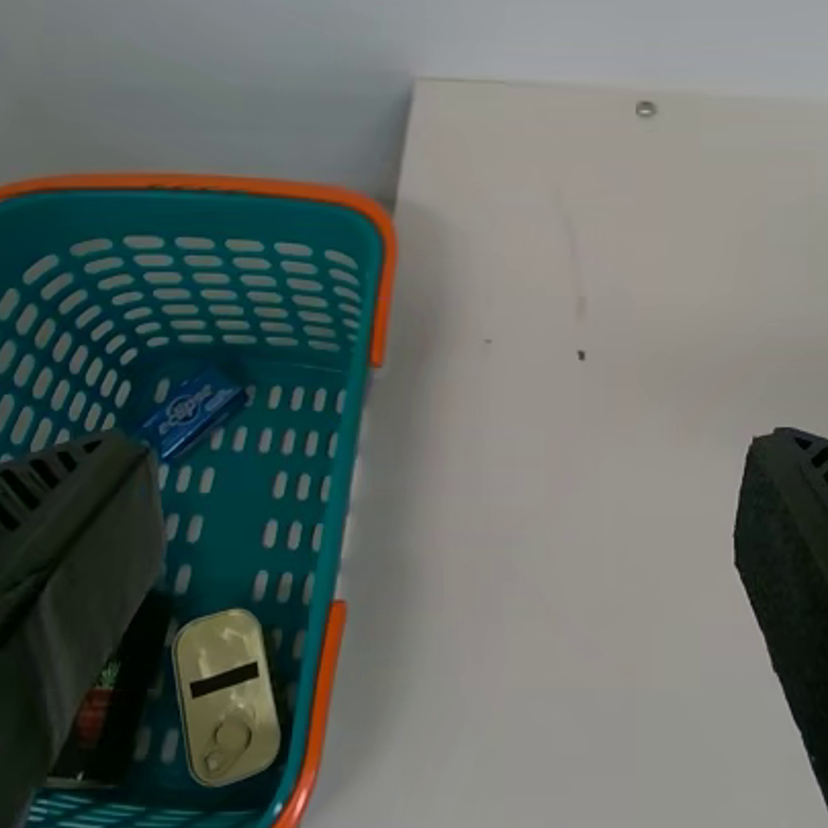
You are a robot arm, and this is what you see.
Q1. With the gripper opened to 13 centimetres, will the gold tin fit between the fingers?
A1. yes

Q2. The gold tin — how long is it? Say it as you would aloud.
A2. ten centimetres

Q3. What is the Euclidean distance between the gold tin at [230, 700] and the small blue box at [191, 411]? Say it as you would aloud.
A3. twenty-two centimetres

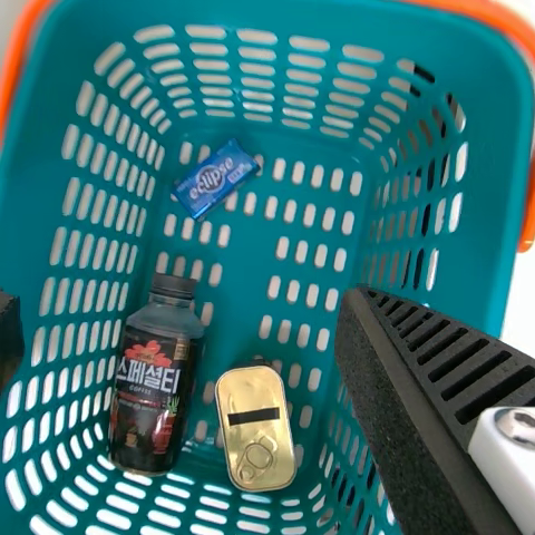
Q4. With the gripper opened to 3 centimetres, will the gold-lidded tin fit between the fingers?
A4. no

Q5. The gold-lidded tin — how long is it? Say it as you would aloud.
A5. ten centimetres

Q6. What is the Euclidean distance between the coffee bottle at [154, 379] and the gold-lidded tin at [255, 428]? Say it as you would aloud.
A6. nine centimetres

